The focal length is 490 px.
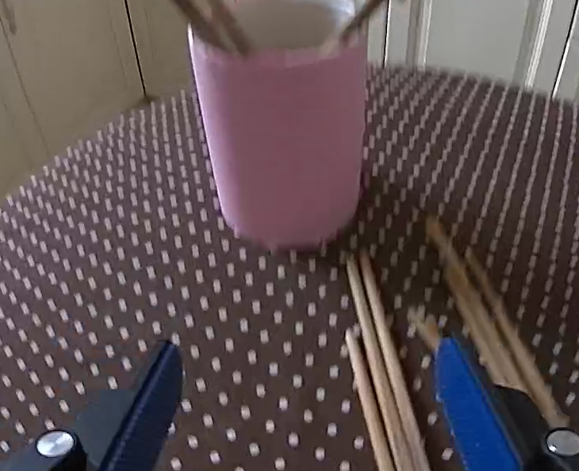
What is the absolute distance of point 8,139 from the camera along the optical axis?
1.074 metres

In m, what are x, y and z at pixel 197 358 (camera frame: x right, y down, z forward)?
(-0.038, 0.050, 0.193)

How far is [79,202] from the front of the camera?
0.837 feet

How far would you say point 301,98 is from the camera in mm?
183

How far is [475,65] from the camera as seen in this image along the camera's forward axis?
3.110 feet

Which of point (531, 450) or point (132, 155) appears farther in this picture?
point (132, 155)

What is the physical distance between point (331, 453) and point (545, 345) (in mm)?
105

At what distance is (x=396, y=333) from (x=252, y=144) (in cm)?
9.9

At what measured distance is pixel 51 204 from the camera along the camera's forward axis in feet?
0.832

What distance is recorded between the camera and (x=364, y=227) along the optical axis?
0.240 meters

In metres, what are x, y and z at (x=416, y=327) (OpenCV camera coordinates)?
(0.054, 0.039, 0.200)

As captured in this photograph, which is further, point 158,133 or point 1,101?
point 1,101

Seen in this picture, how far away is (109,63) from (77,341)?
1.281 metres

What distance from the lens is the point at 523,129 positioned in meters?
0.296

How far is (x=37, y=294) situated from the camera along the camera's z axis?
0.214 m

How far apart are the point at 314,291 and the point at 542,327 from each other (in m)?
0.106

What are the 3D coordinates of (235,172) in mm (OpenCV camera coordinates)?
(-24, -28, 213)

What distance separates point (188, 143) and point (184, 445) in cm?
18.6

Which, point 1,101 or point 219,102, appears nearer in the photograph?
point 219,102

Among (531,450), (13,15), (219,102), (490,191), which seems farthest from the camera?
(13,15)

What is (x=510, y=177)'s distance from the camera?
26.4 centimetres

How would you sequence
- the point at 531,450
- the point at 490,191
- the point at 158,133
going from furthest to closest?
the point at 158,133 > the point at 490,191 > the point at 531,450

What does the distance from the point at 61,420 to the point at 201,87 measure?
148 millimetres
